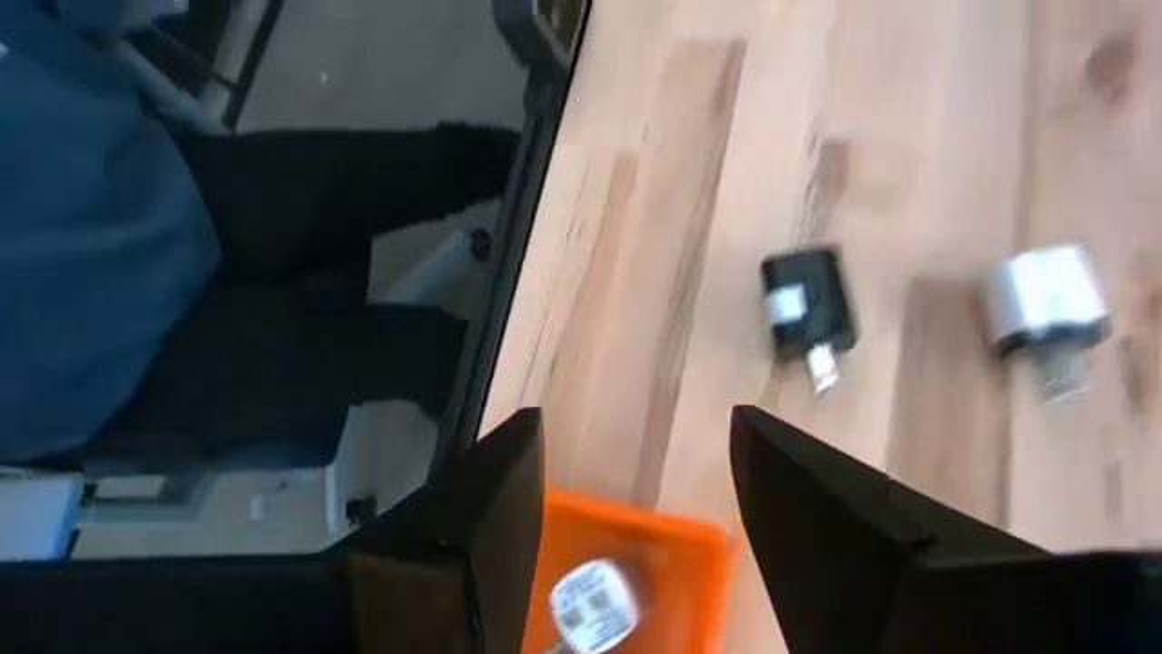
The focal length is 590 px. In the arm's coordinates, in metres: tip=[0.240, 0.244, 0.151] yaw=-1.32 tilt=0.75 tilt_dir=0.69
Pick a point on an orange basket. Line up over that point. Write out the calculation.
Orange basket: at (667, 569)
Going straight down, the gripper lands at: (759, 480)
Offset right in the picture: about -0.040 m
Offset up in the picture: about -0.037 m
Picture right, in the arm's axes = (cos(yaw), sin(yaw)) = (cos(-1.32), sin(-1.32)) = (0.248, -0.969)
Picture up, in the arm's axes = (-sin(yaw), cos(yaw)) = (0.969, 0.248)
Move = offset right * picture right + offset up * picture up = -0.040 * (0.248, -0.969) + (-0.037) * (0.969, 0.248) = (-0.046, 0.030) m
New position = tip + move = (0.240, 0.244) + (-0.046, 0.030) = (0.194, 0.274) m
Length of the move = sqrt((-0.046)^2 + 0.030^2) = 0.055 m
Lined up already (within 0.02 m)? 0.055 >= 0.02, so no
